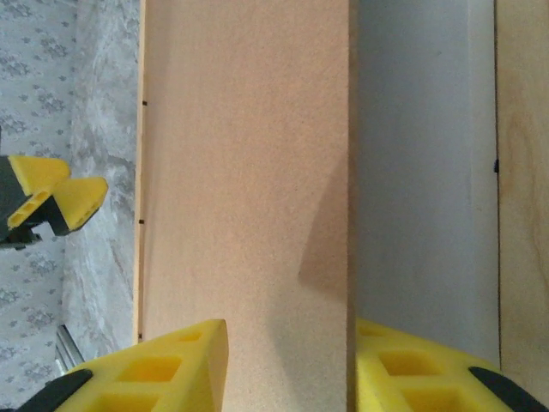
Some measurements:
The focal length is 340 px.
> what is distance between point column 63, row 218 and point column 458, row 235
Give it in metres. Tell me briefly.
Approximately 0.371 m.
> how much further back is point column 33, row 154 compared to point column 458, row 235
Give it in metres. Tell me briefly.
0.566 m more distance.
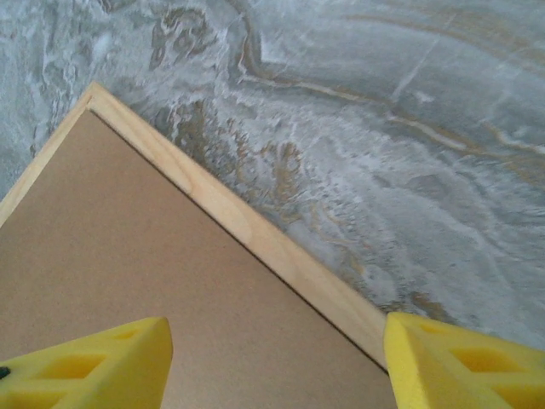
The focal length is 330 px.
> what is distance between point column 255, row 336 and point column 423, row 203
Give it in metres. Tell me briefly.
Approximately 0.092 m.
